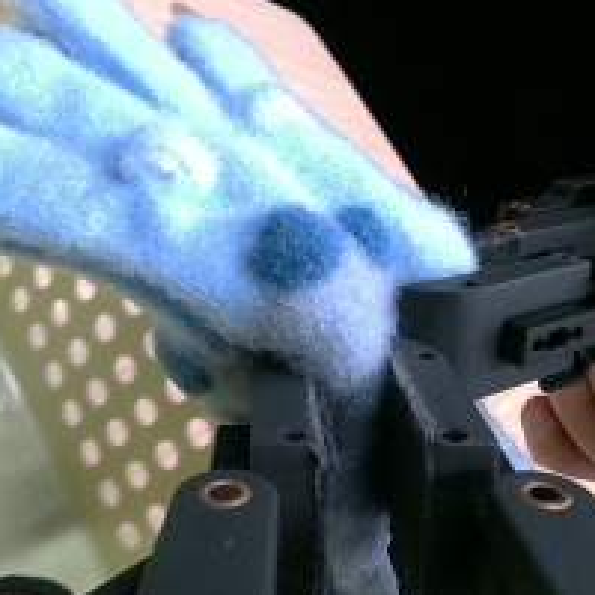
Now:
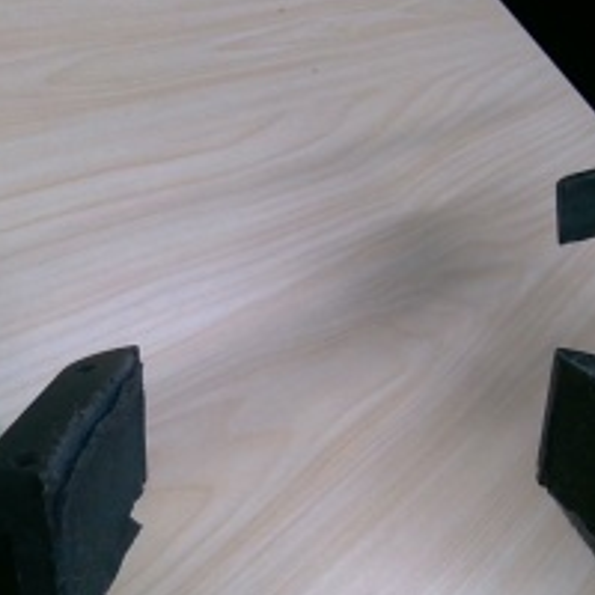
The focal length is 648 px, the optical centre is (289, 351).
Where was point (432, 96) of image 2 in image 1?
hidden
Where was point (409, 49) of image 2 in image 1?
hidden
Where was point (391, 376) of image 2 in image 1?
hidden
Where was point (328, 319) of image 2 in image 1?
hidden
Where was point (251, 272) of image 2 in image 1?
hidden
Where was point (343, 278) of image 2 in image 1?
hidden
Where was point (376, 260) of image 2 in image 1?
hidden
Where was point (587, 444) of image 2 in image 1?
on the gripper
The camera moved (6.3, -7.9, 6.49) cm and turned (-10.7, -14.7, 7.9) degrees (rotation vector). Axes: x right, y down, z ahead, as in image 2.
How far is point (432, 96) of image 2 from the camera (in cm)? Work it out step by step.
In image 1: hidden, so can't triangulate
Estimated depth ≈ 41.2 cm
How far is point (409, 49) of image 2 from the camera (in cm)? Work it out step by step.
In image 1: hidden, so can't triangulate
Estimated depth ≈ 42.6 cm
